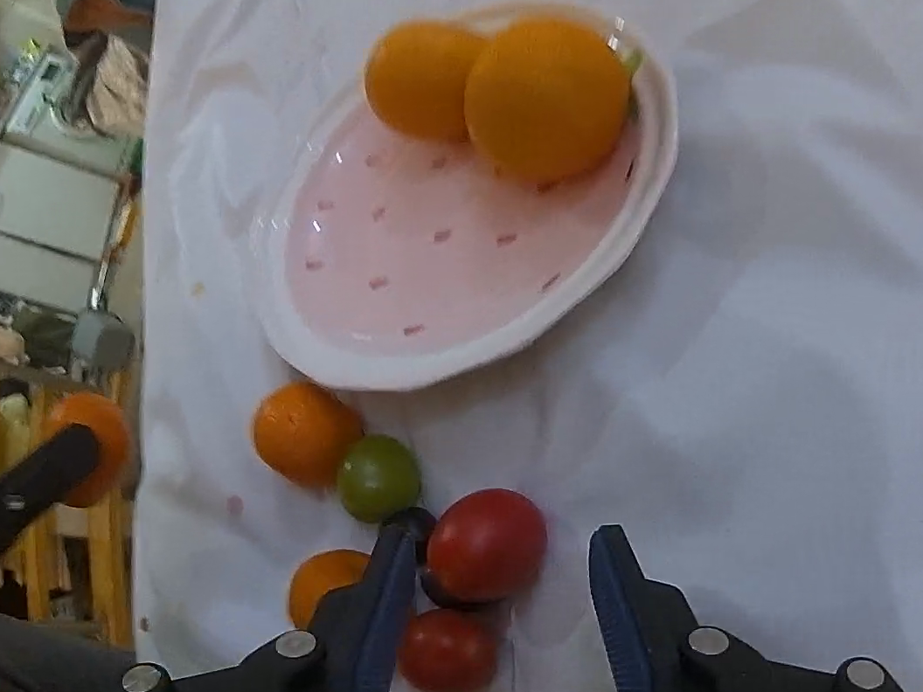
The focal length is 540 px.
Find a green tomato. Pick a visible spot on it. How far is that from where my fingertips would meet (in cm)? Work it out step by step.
Where the fingertips would meet: pixel (507, 554), depth ≈ 12.9 cm
Green tomato: pixel (378, 476), depth ≈ 18.4 cm
Ahead = object depth - fingertip depth = 18.4 - 12.9 = 5.5 cm
Right of the fingertips ≈ -4.5 cm
Down from the fingertips ≈ -1.2 cm
Total distance = √(ahead² + right² + down²) = √(5.5² + (-4.5)² + (-1.2)²) = 7.2 cm
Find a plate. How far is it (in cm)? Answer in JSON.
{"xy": [393, 280], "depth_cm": 22.2}
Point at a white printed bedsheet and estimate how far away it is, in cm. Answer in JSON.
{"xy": [874, 349], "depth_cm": 11.3}
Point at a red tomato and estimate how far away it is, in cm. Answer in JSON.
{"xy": [489, 546], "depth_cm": 14.3}
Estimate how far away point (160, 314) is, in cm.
29.5
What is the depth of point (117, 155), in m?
1.95
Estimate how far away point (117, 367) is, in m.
1.50
